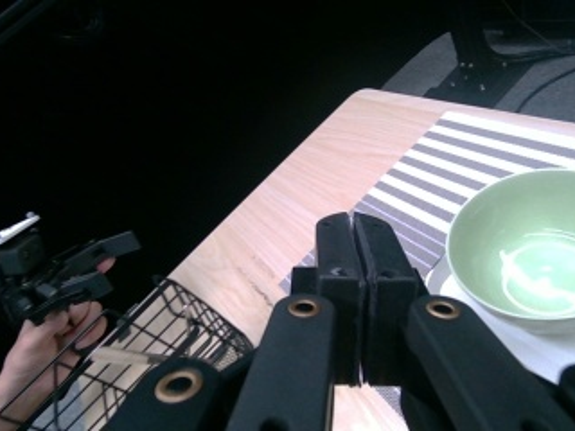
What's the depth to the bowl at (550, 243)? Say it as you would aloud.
twenty-nine centimetres
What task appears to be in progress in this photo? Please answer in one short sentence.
The task appears to involve handling items on a table, as a hand holds a black device near a wire basket, though the exact goal is unclear.
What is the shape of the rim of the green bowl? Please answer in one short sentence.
The rim of the green bowl is round.
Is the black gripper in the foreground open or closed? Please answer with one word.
Closed
